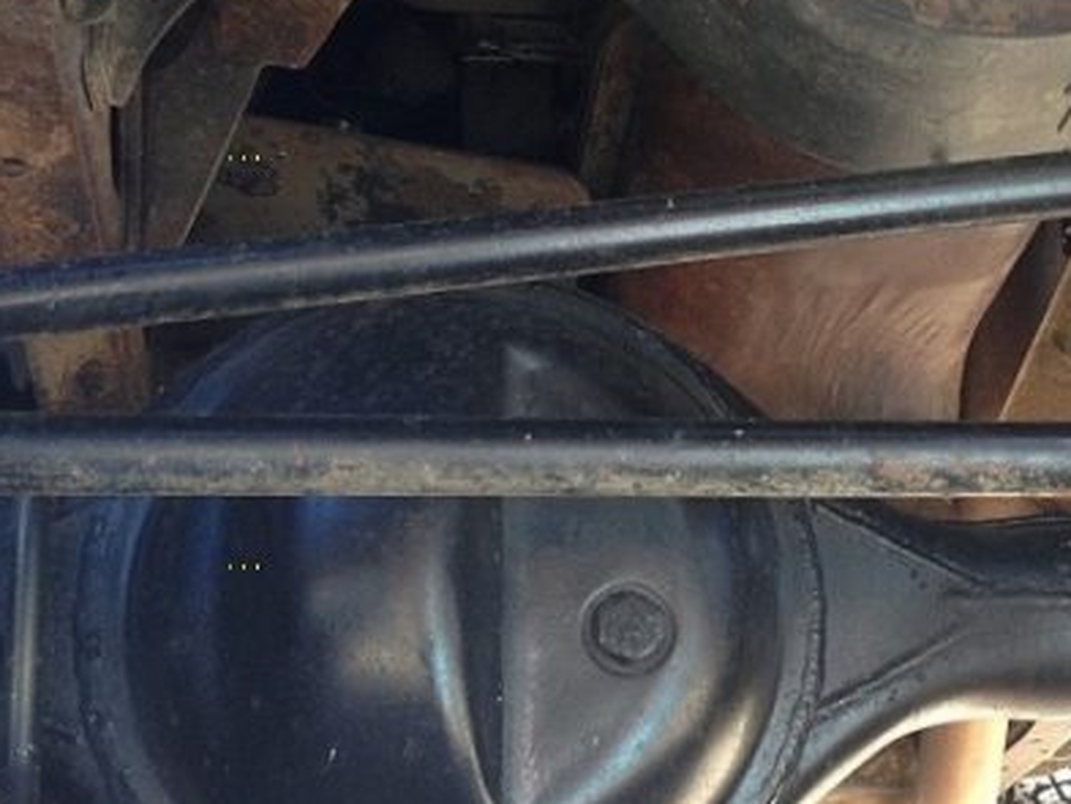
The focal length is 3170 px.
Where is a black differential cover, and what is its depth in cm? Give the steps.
Pixel: (448, 674)
Edges: (104, 772), (813, 570)
Apparent span = √((813 − 104)² + (772 − 570)²) = 737 px
Real span ≈ 33.4 cm
Distance = focal length × real span / apparent span = 3170 × 33.4 / 737 = 143.7 cm
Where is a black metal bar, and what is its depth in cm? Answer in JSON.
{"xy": [20, 731], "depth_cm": 136.4}
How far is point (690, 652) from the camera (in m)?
1.453
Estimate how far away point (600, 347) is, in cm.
151.7
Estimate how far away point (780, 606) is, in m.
1.485
